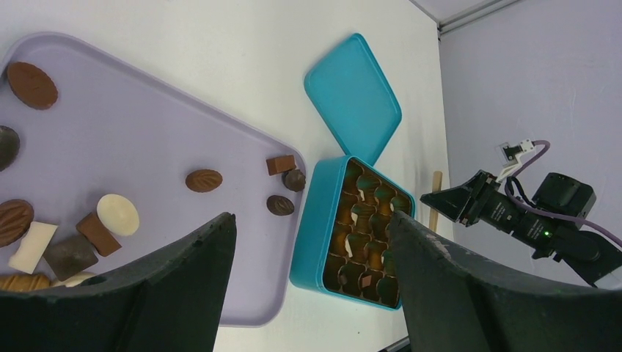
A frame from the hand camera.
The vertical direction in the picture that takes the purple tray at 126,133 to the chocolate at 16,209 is down.
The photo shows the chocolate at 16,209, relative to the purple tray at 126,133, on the left.
